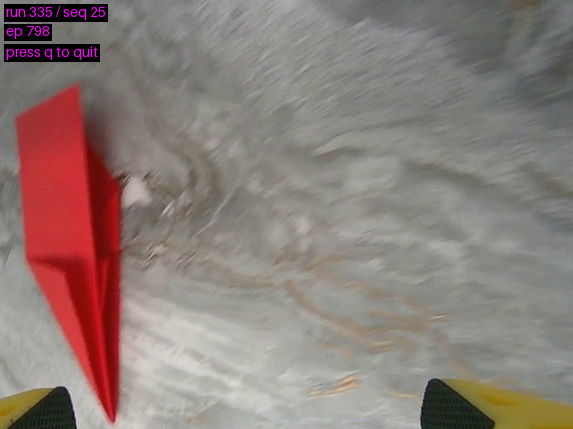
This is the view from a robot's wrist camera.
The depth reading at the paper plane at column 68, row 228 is 25.6 cm.
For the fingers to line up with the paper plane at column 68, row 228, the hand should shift 10.3 cm left.
